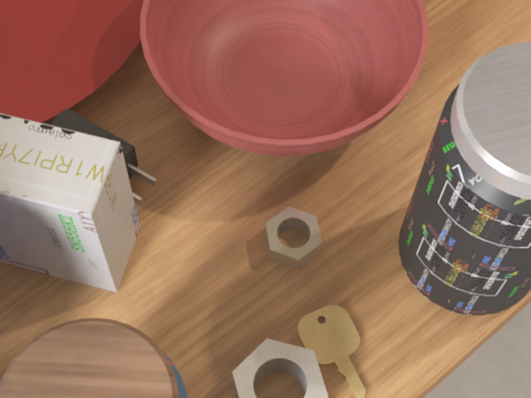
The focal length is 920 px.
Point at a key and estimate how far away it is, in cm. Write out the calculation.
Position in the image: (333, 342)
Endpoints: (318, 364), (358, 344)
Apparent size = sqrt((358 - 318)^2 + (364 - 344)^2) = 45 px
True size: about 2.2 cm
Depth = focal length * true size / apparent size = 920 * 2.2 / 45 = 45.0 cm
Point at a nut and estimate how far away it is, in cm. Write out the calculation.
Position in the image: (297, 223)
Endpoints: (288, 206), (298, 269)
Apparent size = sqrt((298 - 288)^2 + (269 - 206)^2) = 64 px
True size: about 3.2 cm
Depth = focal length * true size / apparent size = 920 * 3.2 / 64 = 46.0 cm
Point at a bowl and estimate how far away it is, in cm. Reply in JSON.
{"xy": [284, 67], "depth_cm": 50.9}
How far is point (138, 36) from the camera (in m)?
0.500
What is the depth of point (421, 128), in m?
0.497
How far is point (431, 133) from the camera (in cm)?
49.6
